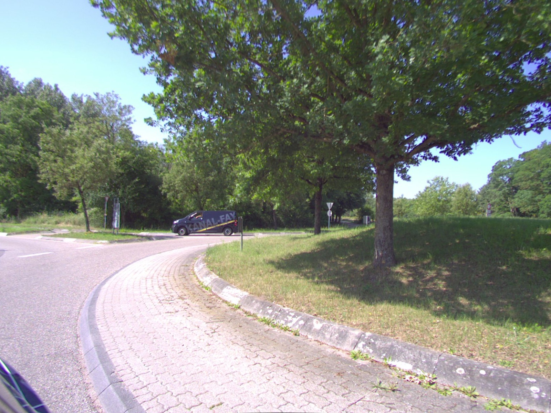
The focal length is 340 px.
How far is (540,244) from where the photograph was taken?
6.69 m

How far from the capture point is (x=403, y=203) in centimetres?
6529

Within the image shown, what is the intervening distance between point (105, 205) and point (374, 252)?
29.1 metres

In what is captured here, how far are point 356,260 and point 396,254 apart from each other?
144cm

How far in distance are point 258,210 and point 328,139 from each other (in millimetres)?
29318

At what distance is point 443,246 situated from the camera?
7362 mm

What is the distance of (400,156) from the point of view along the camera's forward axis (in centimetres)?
614

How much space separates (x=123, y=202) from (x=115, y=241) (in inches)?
560

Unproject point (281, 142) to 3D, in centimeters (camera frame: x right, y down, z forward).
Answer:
(14, -140, 778)

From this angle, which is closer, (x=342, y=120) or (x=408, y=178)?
(x=342, y=120)

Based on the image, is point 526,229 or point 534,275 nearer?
point 534,275

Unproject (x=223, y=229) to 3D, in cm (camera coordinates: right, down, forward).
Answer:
(-380, 160, 2533)

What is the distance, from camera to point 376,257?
297 inches

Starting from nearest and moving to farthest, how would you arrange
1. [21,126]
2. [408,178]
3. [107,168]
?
[408,178] < [107,168] < [21,126]

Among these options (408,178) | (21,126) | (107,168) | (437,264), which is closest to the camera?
(437,264)

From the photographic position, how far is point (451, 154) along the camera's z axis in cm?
660

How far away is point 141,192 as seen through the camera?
32201 mm

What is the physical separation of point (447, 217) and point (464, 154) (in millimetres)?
5567

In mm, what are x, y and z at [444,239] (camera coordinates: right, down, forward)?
(3915, 736, 7874)

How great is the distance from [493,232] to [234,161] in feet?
20.6

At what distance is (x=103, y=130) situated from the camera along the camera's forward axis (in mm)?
34414

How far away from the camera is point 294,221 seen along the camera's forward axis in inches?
1524

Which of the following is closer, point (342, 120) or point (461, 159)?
point (342, 120)
